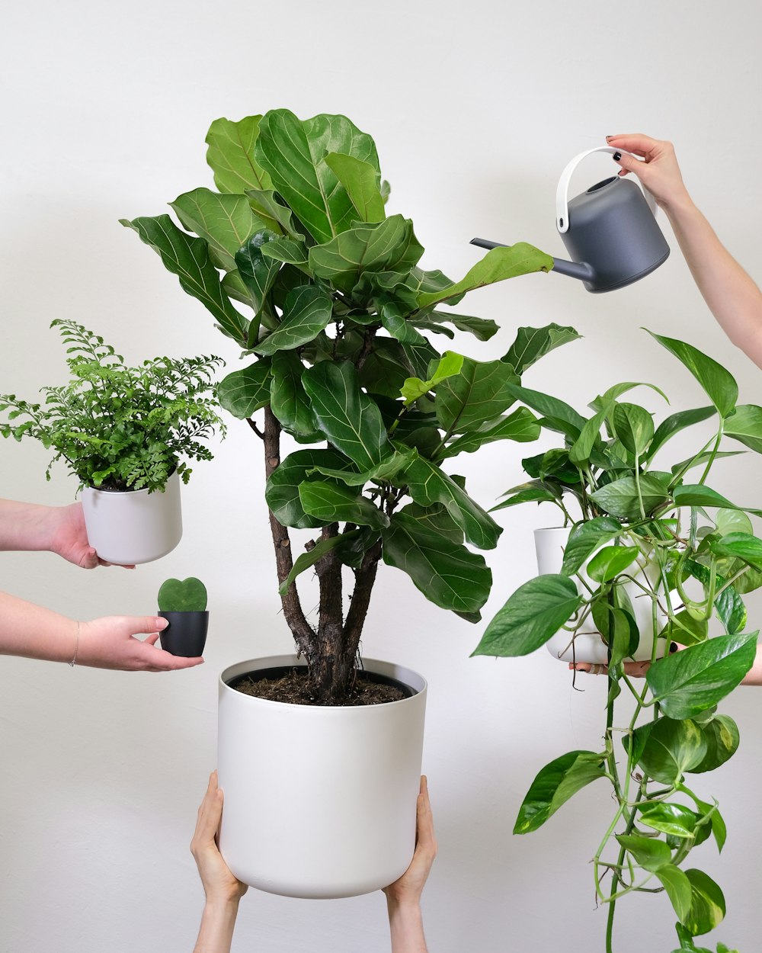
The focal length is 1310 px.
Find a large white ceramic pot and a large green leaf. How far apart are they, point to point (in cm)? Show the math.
Large white ceramic pot: at (318, 786), depth ≈ 180.4 cm
Large green leaf: at (492, 271), depth ≈ 167.6 cm
Difference across the image ≈ 72.6 cm
Depth difference = 180.4 − 167.6 = 12.8 cm
Distance = √(difference across the image² + depth difference²) = √(72.6² + 12.8²) = 73.7 cm
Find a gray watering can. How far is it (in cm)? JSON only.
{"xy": [606, 232], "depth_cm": 210.5}
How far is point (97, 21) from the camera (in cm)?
253.4
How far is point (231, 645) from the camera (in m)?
2.702
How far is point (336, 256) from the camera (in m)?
1.691
